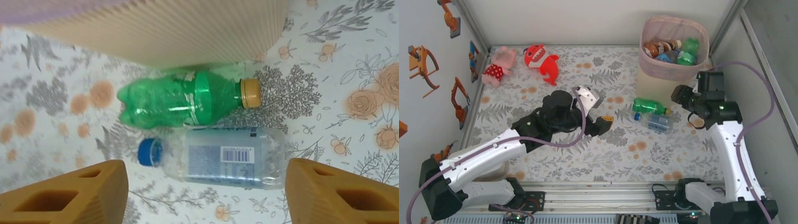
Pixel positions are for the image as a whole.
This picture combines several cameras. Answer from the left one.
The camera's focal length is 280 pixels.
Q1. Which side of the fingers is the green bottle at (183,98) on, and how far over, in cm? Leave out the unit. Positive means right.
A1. -2.4

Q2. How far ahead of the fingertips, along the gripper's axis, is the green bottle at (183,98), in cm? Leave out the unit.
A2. 17.7

